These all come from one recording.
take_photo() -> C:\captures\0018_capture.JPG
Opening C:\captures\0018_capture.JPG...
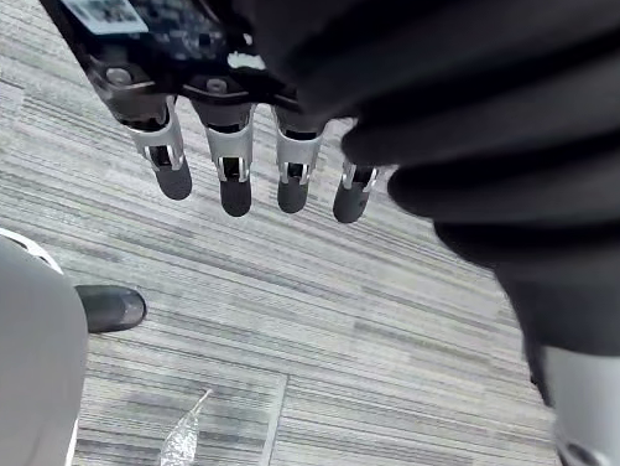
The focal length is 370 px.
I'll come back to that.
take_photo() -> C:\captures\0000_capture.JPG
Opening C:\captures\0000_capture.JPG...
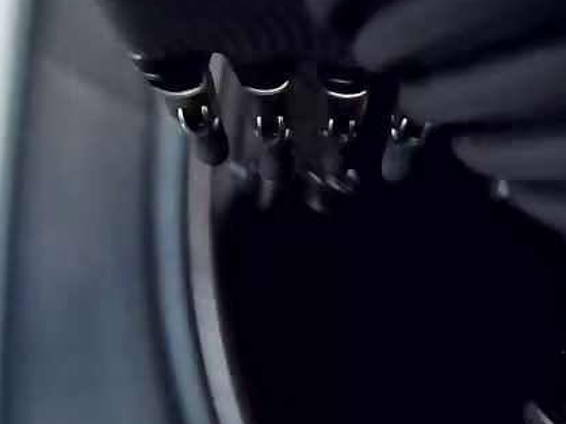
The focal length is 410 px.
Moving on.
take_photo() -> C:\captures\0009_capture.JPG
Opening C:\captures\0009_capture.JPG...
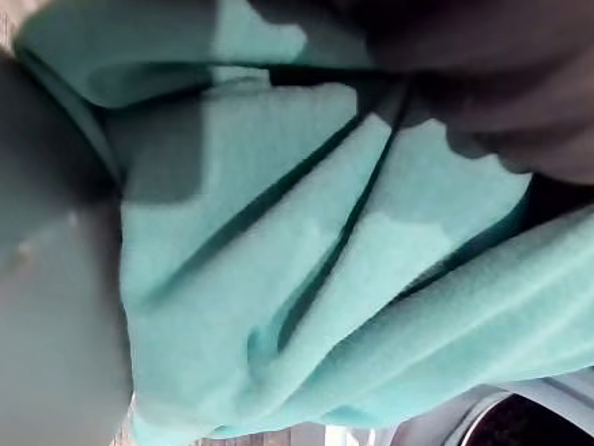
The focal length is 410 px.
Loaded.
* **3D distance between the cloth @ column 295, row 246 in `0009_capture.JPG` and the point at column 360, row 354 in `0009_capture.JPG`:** 2.8 cm
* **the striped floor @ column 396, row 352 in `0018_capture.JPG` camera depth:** 70.9 cm
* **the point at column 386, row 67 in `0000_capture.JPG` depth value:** 7.5 cm
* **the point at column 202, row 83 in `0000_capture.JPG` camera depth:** 12.8 cm
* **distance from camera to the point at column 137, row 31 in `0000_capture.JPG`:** 9.8 cm
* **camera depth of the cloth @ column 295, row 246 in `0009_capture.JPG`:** 7.4 cm
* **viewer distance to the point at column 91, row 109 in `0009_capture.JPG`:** 8.3 cm
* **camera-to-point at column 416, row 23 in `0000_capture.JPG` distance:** 6.1 cm
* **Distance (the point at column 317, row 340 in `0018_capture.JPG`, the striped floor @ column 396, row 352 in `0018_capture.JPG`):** 16.8 cm
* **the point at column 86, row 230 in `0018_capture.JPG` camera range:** 54.8 cm
